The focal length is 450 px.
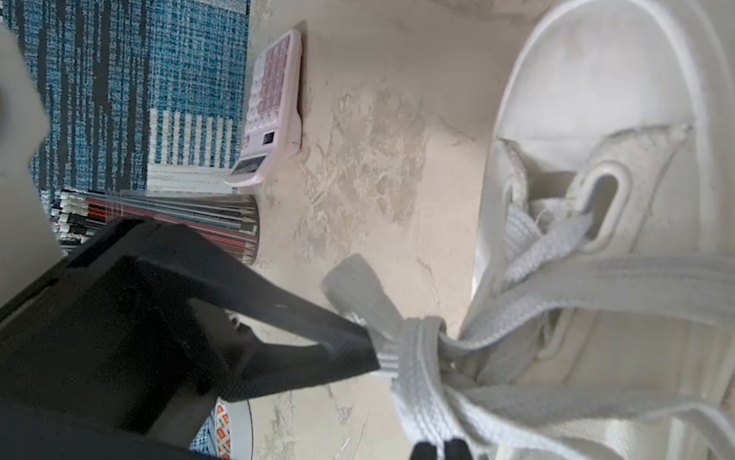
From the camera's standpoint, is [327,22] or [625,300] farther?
[327,22]

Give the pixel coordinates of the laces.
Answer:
[424, 372]

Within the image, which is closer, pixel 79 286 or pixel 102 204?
pixel 79 286

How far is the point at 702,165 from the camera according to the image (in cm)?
10.0

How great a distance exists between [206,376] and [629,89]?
166mm

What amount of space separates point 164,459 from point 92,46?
0.64m

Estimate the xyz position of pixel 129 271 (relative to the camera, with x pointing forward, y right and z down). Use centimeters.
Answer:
(15.7, -7.3, 1.2)

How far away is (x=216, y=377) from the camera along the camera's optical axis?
17.7cm

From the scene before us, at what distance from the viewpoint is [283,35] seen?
1.498ft

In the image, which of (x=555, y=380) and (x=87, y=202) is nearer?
(x=555, y=380)

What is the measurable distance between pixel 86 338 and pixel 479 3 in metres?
0.22

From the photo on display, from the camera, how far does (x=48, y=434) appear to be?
0.11m

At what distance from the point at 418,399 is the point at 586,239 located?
60mm

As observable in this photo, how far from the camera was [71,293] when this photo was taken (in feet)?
0.48

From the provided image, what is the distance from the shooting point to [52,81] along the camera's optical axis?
0.60m

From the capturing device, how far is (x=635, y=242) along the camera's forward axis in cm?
10.9

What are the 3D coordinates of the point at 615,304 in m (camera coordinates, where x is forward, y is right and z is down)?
(0.102, 0.060, 0.017)

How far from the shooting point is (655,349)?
107mm
